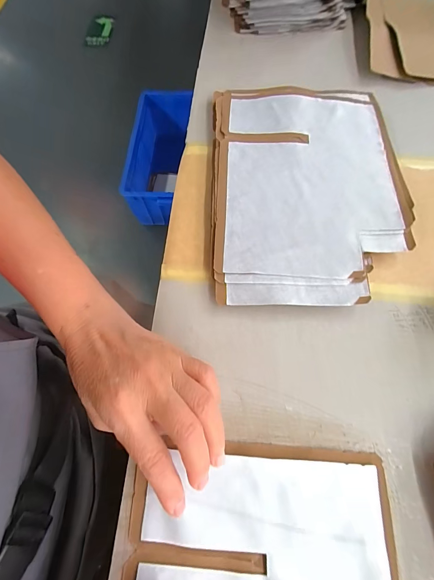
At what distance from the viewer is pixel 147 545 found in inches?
8.64

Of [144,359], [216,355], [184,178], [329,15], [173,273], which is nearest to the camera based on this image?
[144,359]

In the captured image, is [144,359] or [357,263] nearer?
[144,359]

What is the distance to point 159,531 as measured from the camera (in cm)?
22.2

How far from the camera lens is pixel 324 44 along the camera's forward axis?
451 mm

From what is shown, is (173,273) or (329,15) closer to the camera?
(173,273)

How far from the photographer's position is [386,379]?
0.871 feet

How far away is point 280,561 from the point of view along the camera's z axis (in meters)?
0.212

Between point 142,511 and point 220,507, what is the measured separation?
0.060 metres

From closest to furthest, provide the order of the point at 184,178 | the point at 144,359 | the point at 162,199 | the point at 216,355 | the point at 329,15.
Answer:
the point at 144,359, the point at 216,355, the point at 184,178, the point at 329,15, the point at 162,199

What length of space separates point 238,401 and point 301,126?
0.308 meters

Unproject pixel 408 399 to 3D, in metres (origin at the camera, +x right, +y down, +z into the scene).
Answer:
(0.165, 0.094, 0.257)

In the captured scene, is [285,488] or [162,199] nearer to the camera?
[285,488]

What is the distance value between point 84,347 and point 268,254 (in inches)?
7.14

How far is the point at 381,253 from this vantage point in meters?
0.297

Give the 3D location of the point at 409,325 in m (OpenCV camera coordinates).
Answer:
(0.179, 0.033, 0.279)

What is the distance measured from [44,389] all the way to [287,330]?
244 mm

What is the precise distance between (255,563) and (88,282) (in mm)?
243

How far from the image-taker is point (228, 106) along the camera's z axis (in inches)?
14.35

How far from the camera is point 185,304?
0.288 m

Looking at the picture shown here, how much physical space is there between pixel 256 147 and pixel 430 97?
0.882 ft

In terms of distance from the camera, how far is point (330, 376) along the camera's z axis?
10.48 inches

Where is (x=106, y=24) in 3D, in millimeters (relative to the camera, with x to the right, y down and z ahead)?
(-588, -1411, 1592)
